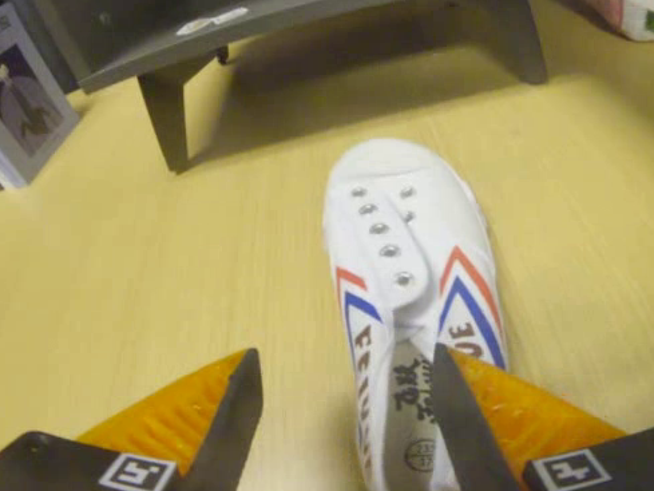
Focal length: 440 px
- Quick one: depth of point <126, 118>? A rough figure will do.
- Roughly 0.52 m.
- Is point <14, 323> nearer the camera than point <575, 339> is? Reply YES or NO.
- NO.
- Tell me: point <603, 84> or point <459, 411>, which is nearer the camera?
- Point <459, 411>, by the look of it.
- Would you say point <545, 420> lies more than 0.2 m from where the camera is? Reply YES or NO.
- NO.
- Camera distance of point <340, 356>? A rough figure will do.
- It's 0.22 m away.
